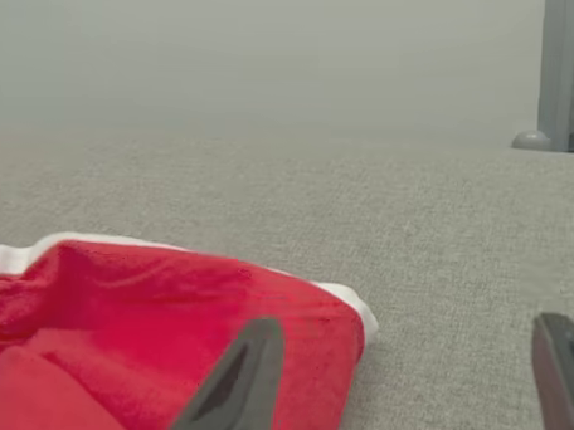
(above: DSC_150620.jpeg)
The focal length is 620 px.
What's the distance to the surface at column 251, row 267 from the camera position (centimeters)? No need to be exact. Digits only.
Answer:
19
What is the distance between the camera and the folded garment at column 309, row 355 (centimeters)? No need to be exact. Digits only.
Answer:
18
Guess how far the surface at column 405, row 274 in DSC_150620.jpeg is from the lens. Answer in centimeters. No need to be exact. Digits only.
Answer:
26
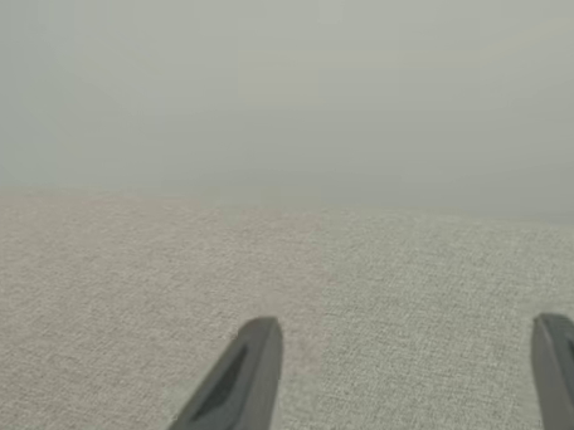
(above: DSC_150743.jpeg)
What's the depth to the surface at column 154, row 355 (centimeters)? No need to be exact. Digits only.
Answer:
28
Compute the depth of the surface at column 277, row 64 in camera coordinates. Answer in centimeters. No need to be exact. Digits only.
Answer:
68
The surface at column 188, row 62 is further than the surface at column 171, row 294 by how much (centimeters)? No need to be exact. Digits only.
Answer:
41
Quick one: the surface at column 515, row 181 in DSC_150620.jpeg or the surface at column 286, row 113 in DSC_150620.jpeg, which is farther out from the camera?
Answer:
surface at column 286, row 113 in DSC_150620.jpeg
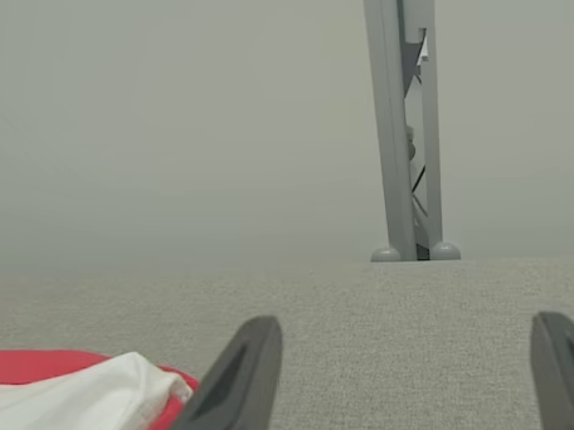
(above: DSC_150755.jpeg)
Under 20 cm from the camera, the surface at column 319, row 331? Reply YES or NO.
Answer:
NO
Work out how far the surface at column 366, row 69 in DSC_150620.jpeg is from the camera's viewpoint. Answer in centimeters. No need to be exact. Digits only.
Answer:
66
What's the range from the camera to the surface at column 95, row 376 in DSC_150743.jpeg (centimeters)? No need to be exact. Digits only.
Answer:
28
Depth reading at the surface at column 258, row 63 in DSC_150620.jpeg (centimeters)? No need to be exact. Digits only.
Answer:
70
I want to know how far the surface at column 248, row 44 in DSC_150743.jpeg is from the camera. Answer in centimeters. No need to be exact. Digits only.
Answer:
69
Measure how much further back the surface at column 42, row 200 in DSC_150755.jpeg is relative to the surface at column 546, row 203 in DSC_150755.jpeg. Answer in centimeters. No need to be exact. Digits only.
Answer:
13
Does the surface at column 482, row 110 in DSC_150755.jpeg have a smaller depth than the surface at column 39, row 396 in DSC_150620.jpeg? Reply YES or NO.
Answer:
NO
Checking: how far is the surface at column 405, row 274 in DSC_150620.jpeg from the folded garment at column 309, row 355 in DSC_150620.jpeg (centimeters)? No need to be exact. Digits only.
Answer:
9
